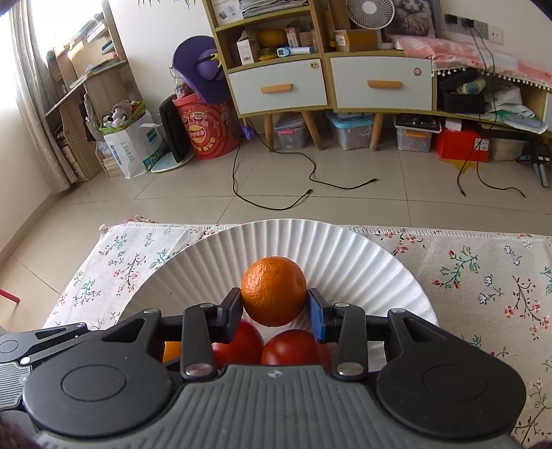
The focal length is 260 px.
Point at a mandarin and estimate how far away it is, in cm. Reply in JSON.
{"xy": [274, 290], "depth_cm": 12.2}
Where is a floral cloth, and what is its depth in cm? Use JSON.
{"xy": [482, 273], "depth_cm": 15.5}
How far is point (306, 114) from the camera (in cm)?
90.1
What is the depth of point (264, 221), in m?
0.19
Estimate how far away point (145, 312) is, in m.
0.09
